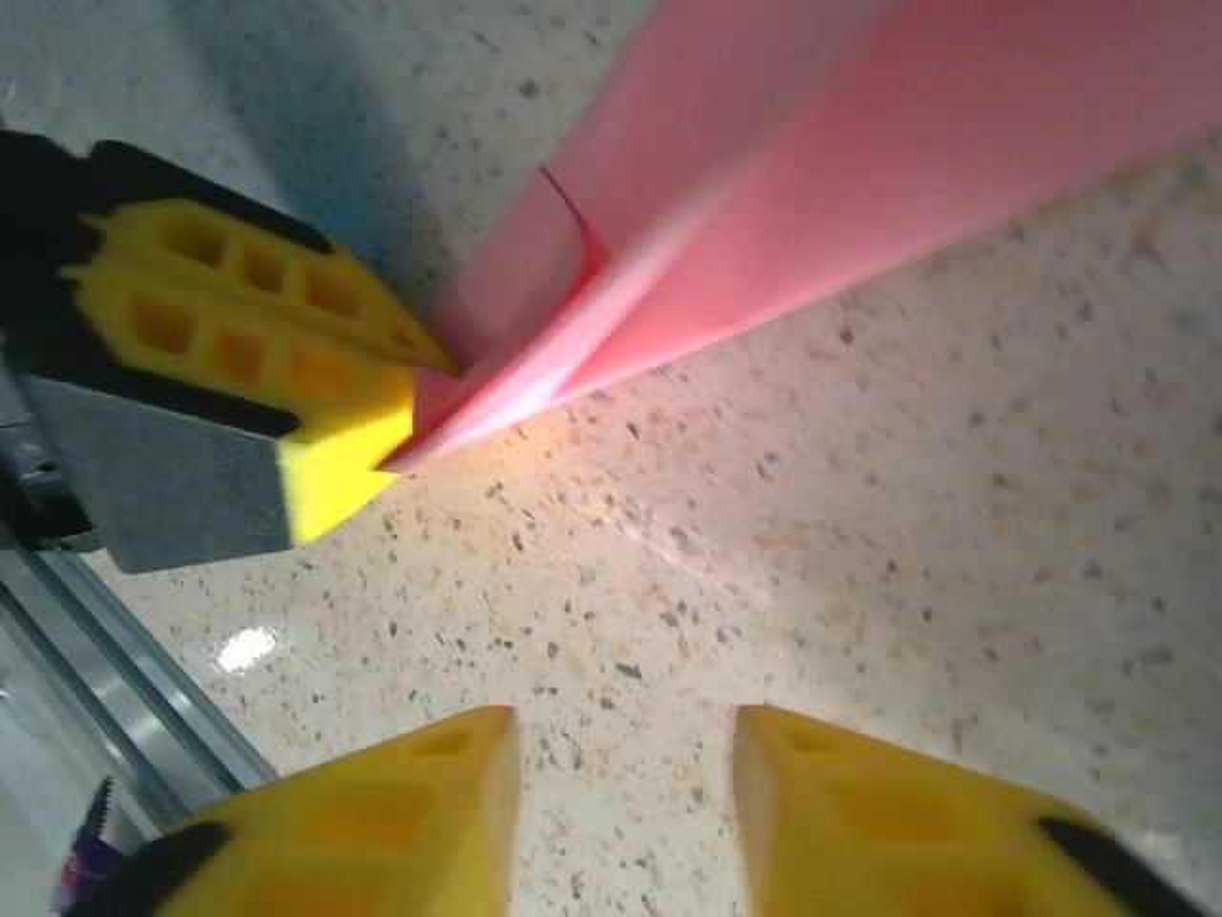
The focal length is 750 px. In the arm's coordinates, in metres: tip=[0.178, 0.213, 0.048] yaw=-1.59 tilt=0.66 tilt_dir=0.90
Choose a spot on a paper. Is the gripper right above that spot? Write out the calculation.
Paper: pixel (860, 155)
Going straight down, the gripper lands at: (749, 652)
Error right in the picture ≈ 0.018 m
Error up in the picture ≈ 0.078 m
Picture right, in the arm's axes = (cos(yaw), sin(yaw)) = (cos(-1.59), sin(-1.59)) = (-0.019, -1.000)
Picture up, in the arm's axes = (-sin(yaw), cos(yaw)) = (1.000, -0.019)
Move = error right × picture right + error up × picture up = 0.018 × (-0.019, -1.000) + 0.078 × (1.000, -0.019) = (0.078, -0.019) m
Target = tip + move = (0.178, 0.213) + (0.078, -0.019) = (0.256, 0.194) m
Distance to move = √(0.078² + (-0.019)²) = 0.080 m
Lined up (within 0.02 m)? 0.080 ≥ 0.02, so no
